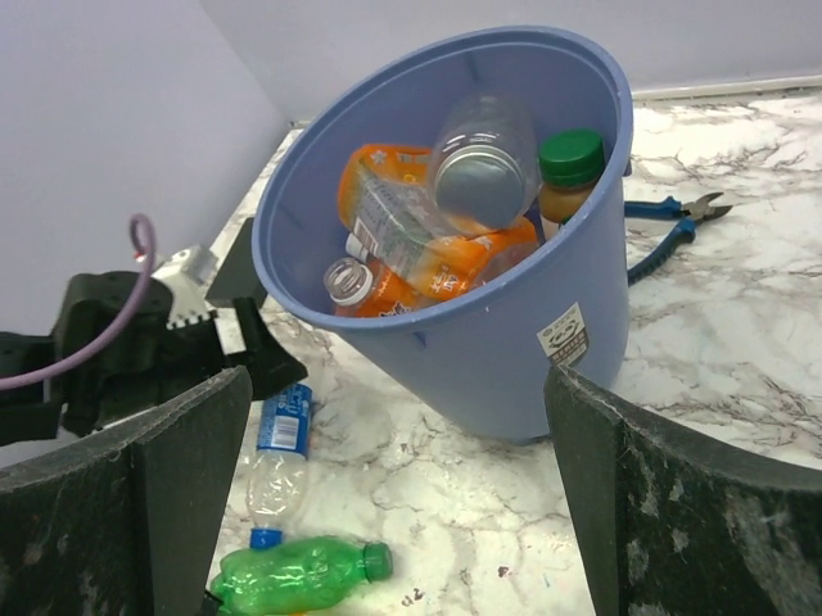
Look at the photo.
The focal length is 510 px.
Q1. How far are the tips of the gripper jaws from the green bottle at (x=306, y=574)? Tell me briefly.
A1. Roughly 37.1 centimetres.

Q2. How far left or right of the fingertips is the orange bottle at (x=364, y=291)? Tell me briefly.
A2. That's 2.6 centimetres left.

Q3. What's the forward offset of the orange bottle at (x=364, y=291) from the fingertips along the tool axis? Tell me briefly.
A3. 13.8 centimetres in the pointing direction.

